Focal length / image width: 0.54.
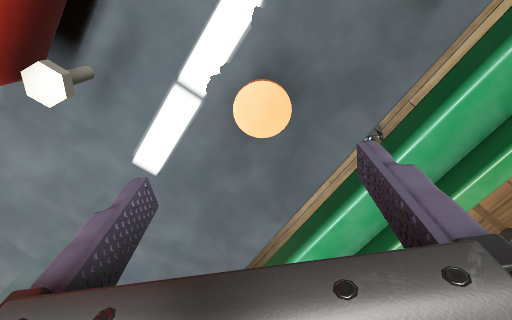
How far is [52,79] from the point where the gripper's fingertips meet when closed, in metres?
0.155

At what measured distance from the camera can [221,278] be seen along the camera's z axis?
0.063 meters

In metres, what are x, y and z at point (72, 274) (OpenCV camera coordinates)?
(-0.061, 0.038, 0.093)

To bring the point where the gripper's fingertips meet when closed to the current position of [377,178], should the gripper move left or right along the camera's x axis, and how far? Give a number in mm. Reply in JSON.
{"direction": "right", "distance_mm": 53}

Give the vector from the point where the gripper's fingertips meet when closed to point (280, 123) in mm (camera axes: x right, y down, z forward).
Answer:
(24, -42, 103)

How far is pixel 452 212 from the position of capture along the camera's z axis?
0.282 ft

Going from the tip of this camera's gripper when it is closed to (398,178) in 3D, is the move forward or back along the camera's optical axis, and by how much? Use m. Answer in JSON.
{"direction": "back", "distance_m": 0.046}

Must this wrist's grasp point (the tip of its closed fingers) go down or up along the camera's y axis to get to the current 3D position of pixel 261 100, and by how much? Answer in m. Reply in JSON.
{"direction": "up", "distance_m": 0.061}

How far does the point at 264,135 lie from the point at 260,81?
49 millimetres

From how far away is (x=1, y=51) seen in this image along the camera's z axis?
188mm

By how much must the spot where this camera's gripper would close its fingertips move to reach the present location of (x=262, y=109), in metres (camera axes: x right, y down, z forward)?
(0.008, -0.053, 0.098)

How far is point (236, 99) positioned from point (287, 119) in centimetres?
4.9

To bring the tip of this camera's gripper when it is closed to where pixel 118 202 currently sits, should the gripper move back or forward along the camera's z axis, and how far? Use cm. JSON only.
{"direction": "back", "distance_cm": 2.1}

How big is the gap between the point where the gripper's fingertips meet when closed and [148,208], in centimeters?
5.7

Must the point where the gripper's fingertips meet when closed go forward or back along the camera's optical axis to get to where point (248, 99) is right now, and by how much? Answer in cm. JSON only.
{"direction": "forward", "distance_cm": 9.4}

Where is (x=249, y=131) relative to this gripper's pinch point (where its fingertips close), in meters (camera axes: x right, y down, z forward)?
(-0.004, -0.035, 0.107)

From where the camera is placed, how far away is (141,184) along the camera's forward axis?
14.6 cm

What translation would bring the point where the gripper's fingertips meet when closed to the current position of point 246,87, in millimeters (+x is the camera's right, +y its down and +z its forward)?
(-6, -71, 89)

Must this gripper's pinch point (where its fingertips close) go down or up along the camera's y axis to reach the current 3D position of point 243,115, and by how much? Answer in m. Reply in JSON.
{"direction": "up", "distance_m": 0.048}

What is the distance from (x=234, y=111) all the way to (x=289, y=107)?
0.049m
